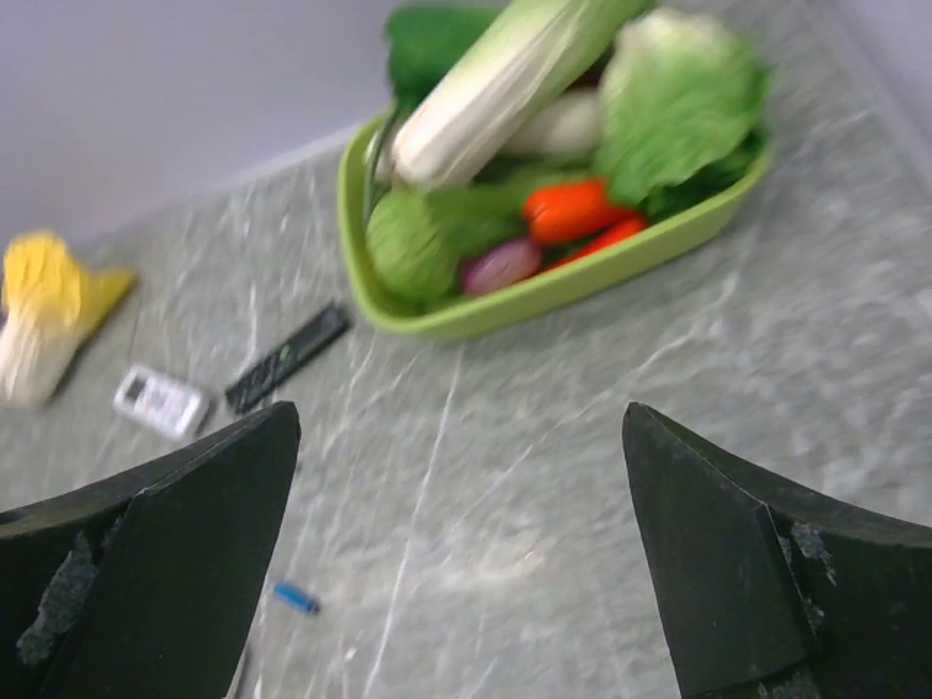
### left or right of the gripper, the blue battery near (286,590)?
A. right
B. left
B.

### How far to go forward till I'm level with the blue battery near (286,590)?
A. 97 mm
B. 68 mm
B.

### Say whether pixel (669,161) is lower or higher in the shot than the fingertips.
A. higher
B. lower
A.

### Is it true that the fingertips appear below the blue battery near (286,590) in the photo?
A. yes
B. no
B.

